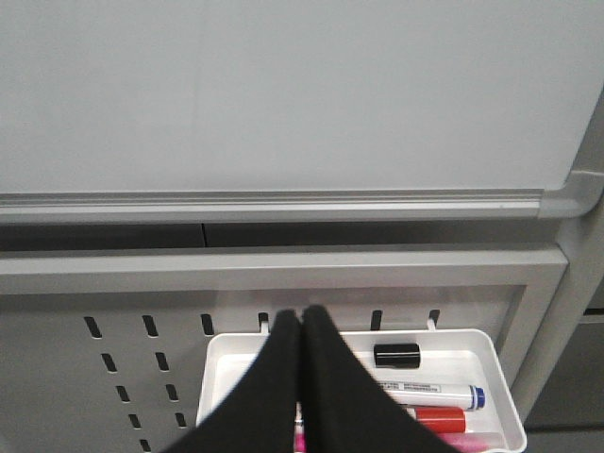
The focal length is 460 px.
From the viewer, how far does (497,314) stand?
0.33 m

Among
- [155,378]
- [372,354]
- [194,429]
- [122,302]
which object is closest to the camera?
[194,429]

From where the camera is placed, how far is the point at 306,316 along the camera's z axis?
10.7 centimetres

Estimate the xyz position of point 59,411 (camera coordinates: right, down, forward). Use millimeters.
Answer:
(-204, 162, 387)

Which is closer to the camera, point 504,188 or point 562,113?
point 562,113

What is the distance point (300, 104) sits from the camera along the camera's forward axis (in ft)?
0.72

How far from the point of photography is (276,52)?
206 mm

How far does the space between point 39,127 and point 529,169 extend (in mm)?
248

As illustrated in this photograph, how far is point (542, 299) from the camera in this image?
0.30 metres

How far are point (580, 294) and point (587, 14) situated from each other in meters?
0.17

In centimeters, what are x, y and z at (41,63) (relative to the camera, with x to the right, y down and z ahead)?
(-11.7, -6.8, 20.7)

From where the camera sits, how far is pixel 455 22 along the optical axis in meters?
0.20

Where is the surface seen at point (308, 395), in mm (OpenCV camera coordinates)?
(0, 36, 94)

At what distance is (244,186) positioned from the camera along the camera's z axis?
0.25m

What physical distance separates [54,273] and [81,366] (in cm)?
10.7

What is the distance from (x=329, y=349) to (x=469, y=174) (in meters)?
0.18

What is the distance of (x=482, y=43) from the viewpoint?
0.20 meters

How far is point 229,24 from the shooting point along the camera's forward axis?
19.8 cm

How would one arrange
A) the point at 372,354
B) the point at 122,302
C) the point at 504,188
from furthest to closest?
1. the point at 372,354
2. the point at 122,302
3. the point at 504,188

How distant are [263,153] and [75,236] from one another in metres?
0.13

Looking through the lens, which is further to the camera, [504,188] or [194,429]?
[504,188]

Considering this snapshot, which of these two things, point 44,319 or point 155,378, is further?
point 155,378
